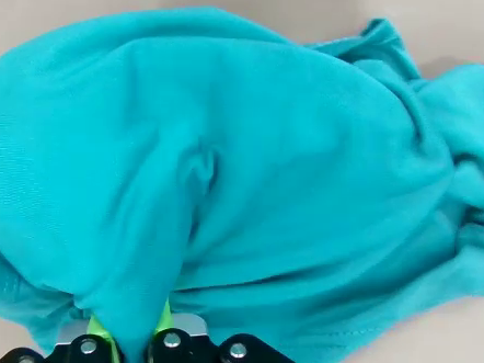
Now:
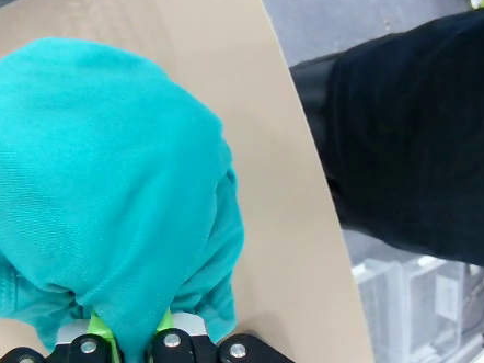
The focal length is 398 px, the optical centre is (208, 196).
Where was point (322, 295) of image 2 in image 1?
out of view
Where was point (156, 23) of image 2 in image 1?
out of view
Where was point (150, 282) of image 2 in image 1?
moved
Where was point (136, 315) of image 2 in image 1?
moved
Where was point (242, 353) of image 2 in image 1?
on the gripper
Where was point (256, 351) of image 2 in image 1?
on the gripper
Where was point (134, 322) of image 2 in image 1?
moved
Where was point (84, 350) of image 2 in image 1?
on the gripper
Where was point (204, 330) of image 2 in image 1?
on the gripper
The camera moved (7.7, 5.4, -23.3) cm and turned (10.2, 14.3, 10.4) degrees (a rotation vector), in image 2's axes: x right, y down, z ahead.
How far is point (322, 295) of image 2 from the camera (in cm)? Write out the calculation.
In image 1: out of view, so can't triangulate
Estimated depth: about 47.0 cm
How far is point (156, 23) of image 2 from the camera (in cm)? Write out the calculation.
In image 1: out of view, so can't triangulate
Estimated depth: about 39.4 cm
